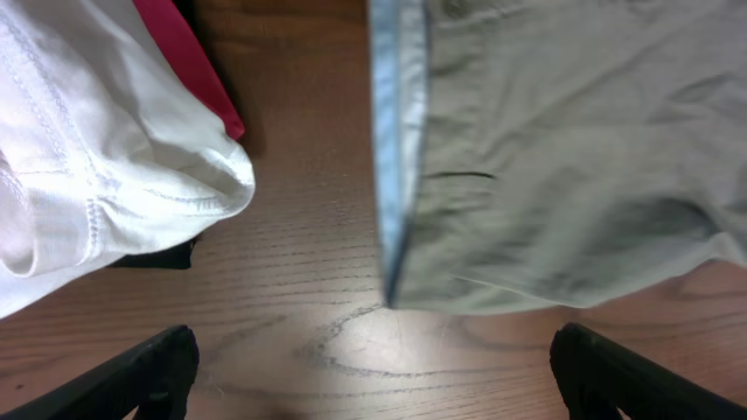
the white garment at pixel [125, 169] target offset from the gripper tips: Left: 9.6 cm, up: 2.2 cm, forward: 6.7 cm
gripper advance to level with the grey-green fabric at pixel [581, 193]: 19.7 cm
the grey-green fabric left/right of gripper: Right
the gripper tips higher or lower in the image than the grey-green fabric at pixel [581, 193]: Lower
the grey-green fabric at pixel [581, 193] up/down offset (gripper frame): Down: 4.4 cm
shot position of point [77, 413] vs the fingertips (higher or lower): Lower
